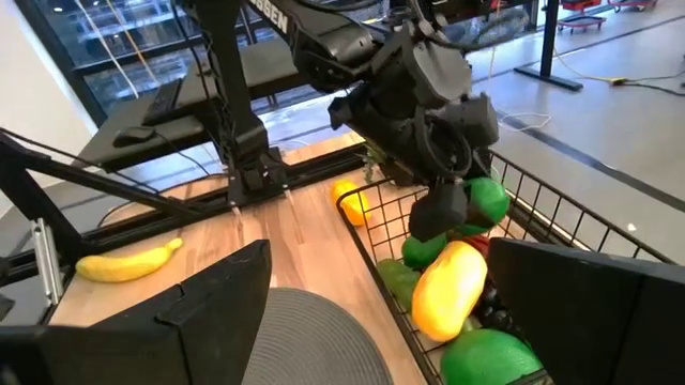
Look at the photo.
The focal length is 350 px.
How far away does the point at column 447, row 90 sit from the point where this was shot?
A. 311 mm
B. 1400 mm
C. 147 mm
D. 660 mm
A
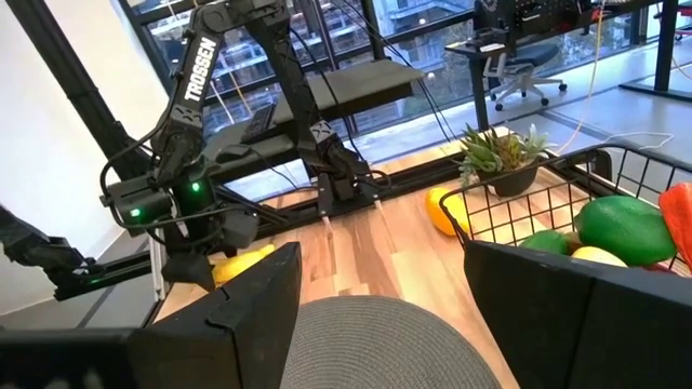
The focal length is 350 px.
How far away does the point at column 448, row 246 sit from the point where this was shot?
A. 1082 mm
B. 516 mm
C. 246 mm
B
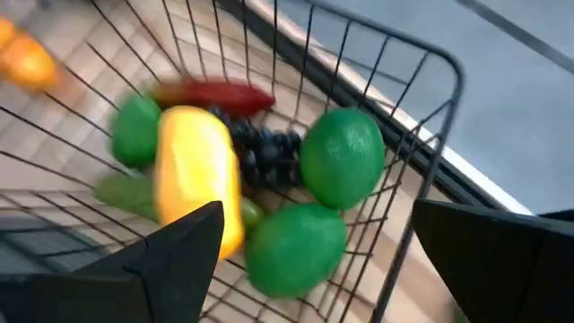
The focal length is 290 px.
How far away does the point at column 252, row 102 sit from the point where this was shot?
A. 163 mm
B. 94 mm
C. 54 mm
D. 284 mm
D
